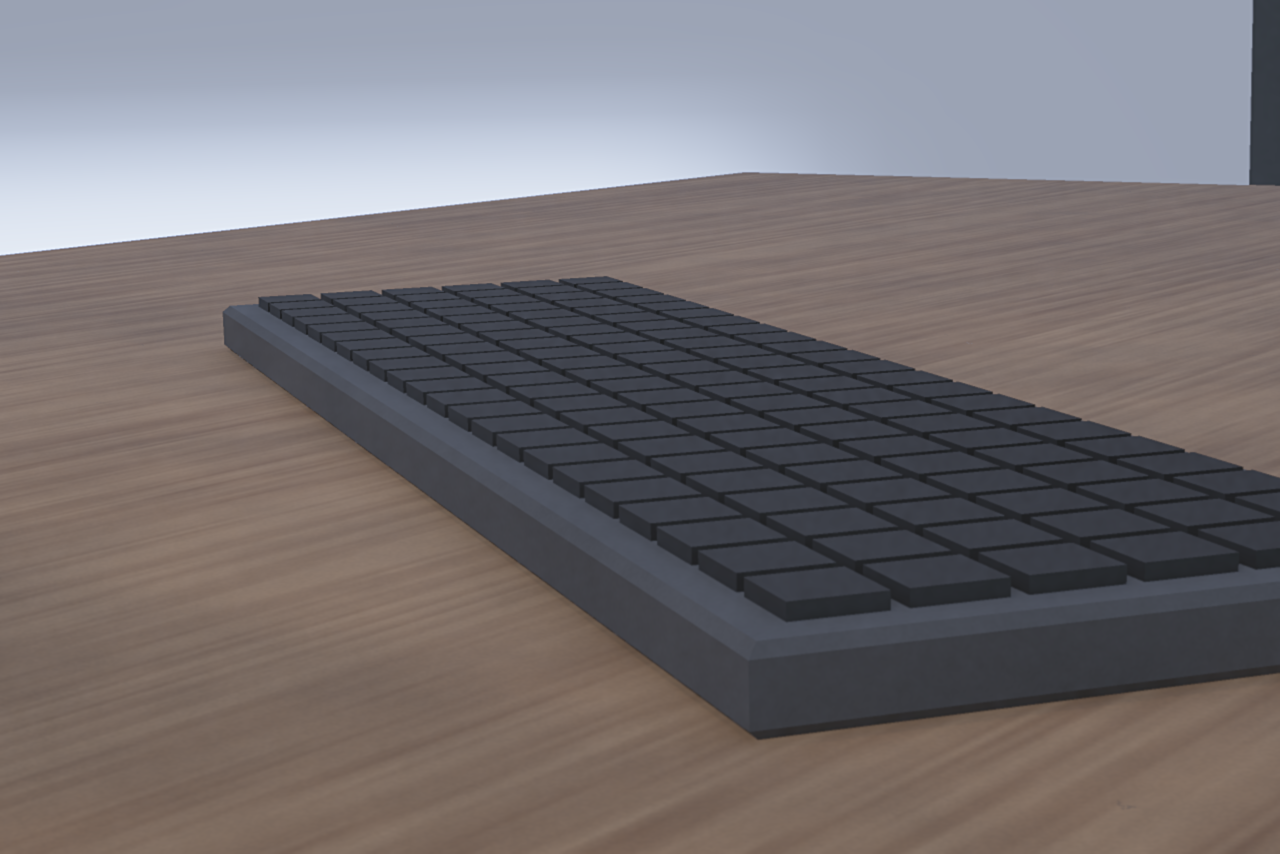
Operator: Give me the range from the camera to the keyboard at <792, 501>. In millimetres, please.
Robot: 398 millimeters
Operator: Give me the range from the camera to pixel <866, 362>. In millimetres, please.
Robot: 554 millimeters
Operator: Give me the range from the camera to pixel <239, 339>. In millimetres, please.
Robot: 698 millimeters
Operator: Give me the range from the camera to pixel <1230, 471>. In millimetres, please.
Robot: 418 millimeters
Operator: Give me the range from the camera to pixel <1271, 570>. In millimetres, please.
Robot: 355 millimeters
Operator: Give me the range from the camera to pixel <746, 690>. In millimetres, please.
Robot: 321 millimeters
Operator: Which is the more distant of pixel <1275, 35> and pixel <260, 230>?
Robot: Pixel <1275, 35>
